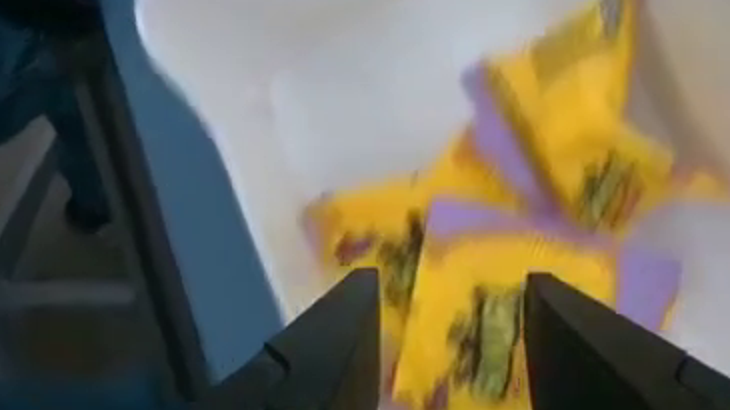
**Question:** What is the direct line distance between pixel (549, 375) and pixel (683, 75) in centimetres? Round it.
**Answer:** About 13cm apart.

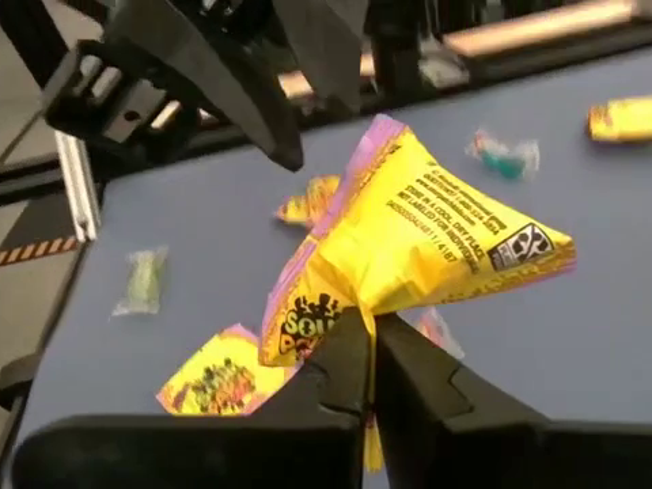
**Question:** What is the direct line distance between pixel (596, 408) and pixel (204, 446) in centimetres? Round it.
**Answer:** About 27cm apart.

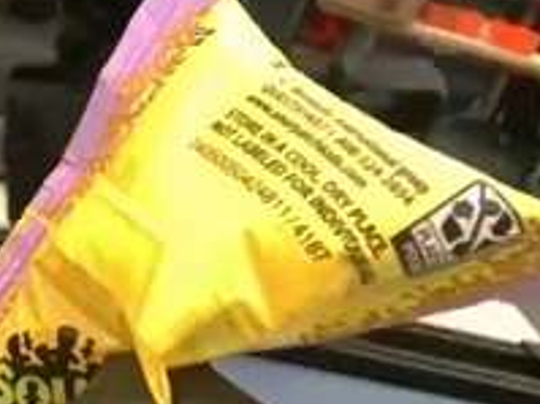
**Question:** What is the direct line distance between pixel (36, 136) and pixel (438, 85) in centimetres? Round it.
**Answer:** About 13cm apart.

